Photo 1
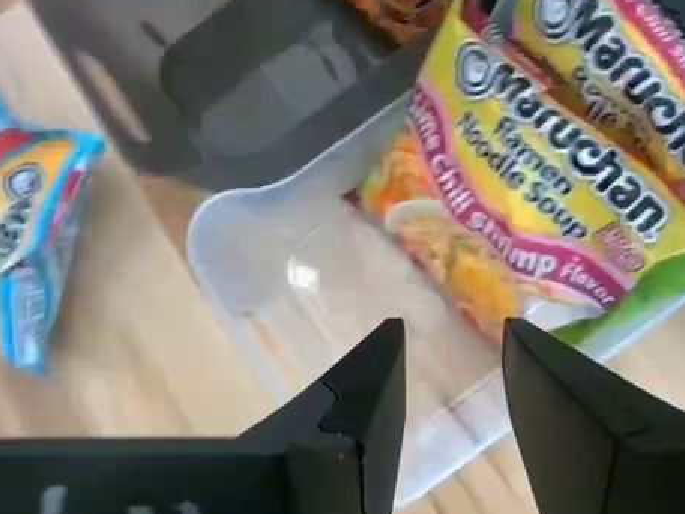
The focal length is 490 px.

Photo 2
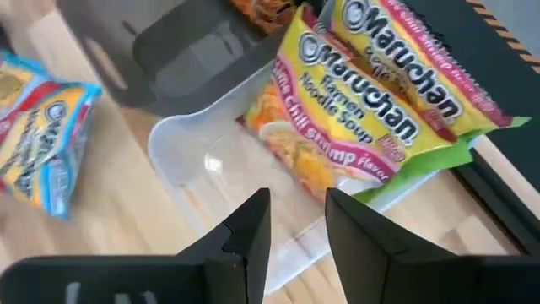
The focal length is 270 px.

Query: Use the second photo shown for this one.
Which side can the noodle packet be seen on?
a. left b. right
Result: a. left
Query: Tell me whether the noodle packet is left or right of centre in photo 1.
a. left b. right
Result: a. left
